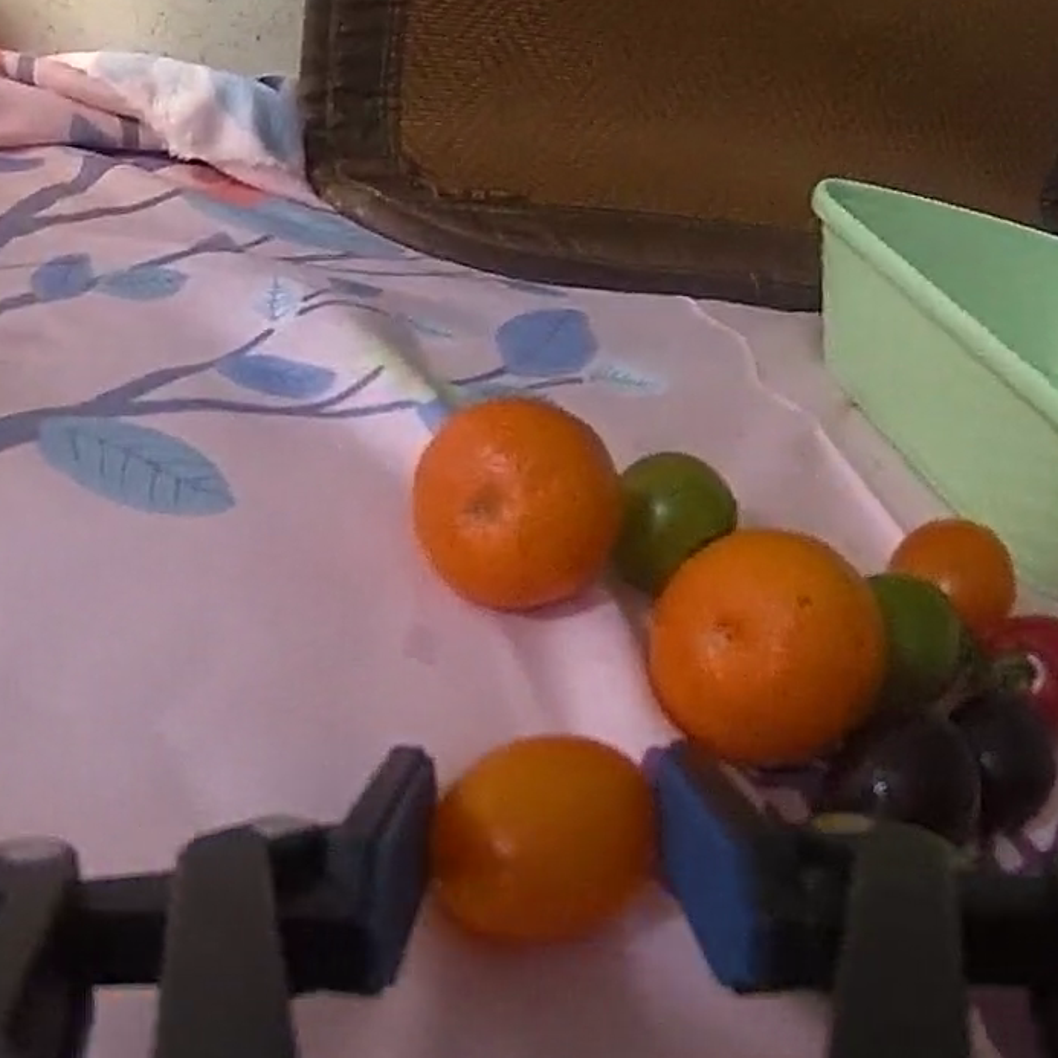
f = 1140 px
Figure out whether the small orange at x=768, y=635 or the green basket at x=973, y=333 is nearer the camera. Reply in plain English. In this photo, of the green basket at x=973, y=333 and the small orange at x=768, y=635, the one closer to the camera is the small orange.
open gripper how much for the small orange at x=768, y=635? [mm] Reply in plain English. The breadth of the small orange at x=768, y=635 is about 41 mm.
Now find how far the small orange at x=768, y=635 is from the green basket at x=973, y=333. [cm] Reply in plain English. Taking depth into account, the green basket at x=973, y=333 and the small orange at x=768, y=635 are 13 cm apart.
